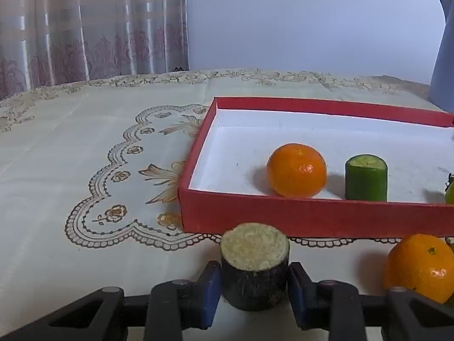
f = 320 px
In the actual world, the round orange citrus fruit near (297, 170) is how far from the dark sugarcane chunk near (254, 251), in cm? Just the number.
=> 9.5
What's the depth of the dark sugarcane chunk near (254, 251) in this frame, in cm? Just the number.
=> 14.3
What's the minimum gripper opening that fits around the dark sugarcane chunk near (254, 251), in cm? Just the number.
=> 3.0
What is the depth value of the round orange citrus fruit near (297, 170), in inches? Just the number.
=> 8.8
